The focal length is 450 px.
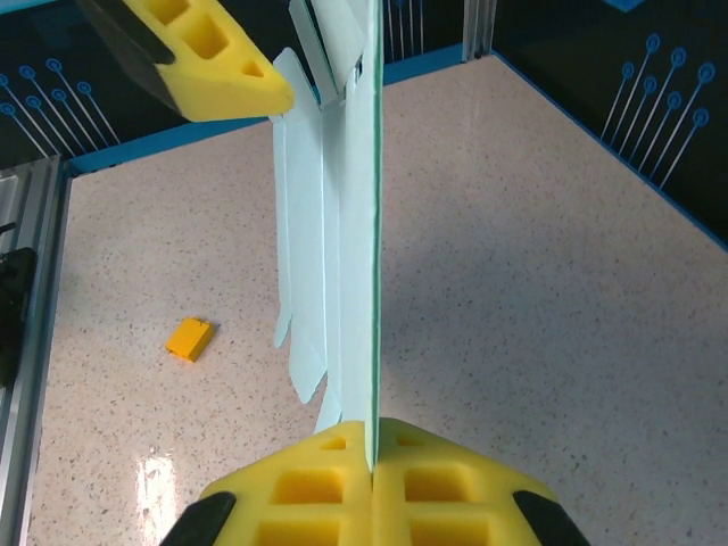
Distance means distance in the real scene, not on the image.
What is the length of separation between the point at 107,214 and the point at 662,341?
0.671 metres

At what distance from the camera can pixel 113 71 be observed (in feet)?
2.123

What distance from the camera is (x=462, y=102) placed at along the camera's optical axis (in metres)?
0.669

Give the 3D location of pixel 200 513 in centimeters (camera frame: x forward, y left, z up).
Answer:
(5.9, 2.2, -3.2)

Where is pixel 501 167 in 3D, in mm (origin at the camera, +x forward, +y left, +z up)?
(572, -174, 141)

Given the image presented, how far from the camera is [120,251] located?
55.5 cm

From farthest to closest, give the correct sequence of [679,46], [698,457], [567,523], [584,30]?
[584,30], [679,46], [698,457], [567,523]

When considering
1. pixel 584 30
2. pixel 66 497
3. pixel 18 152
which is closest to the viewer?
pixel 66 497

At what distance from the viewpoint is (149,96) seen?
690 millimetres

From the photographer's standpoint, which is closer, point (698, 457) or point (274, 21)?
point (698, 457)

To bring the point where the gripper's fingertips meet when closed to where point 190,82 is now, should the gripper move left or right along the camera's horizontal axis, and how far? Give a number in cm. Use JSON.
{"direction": "left", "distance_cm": 5.1}

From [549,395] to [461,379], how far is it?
0.077 meters

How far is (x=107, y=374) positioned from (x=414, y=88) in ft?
1.929

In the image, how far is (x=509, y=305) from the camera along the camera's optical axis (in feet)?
1.463

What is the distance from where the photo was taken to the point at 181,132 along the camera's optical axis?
2.356 ft

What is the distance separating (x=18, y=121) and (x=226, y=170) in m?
0.328

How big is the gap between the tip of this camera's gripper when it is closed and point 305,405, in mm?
328

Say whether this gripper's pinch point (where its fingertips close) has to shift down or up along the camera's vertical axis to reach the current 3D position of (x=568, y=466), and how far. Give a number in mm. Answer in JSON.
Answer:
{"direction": "down", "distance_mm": 116}

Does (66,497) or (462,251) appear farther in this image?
(462,251)

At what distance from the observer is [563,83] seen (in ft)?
2.092

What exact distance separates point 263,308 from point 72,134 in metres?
0.486

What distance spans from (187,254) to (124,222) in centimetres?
12.4

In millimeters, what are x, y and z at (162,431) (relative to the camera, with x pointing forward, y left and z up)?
(405, 186, -141)

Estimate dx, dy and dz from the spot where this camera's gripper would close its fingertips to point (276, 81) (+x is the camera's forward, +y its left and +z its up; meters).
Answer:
(0.041, 0.028, 0.094)

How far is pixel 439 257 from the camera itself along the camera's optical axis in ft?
1.621

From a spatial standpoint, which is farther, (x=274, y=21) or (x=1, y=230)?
(x=274, y=21)

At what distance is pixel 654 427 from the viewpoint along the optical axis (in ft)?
1.184
